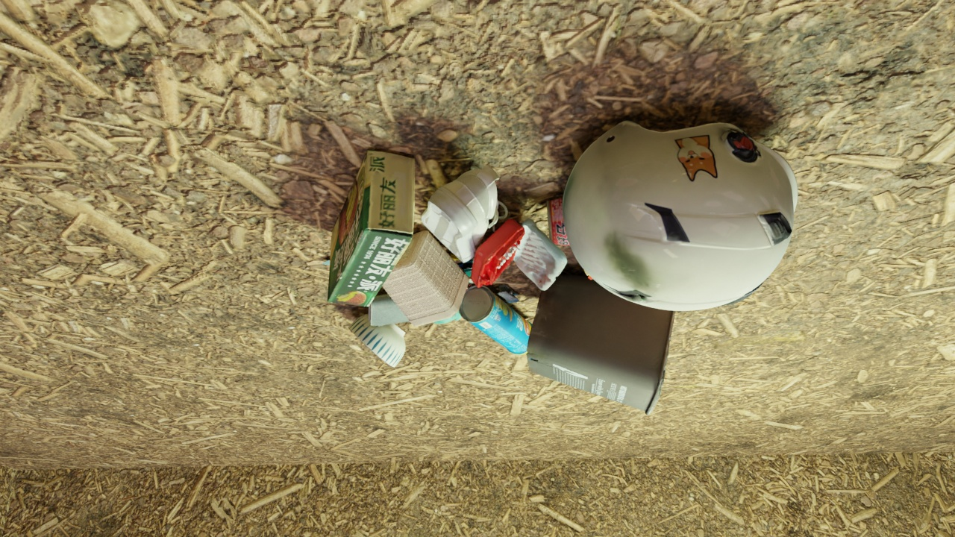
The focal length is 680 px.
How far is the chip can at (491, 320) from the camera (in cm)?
126.5
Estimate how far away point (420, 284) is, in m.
0.98
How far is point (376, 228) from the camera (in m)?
0.87
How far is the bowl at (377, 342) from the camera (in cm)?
130.0
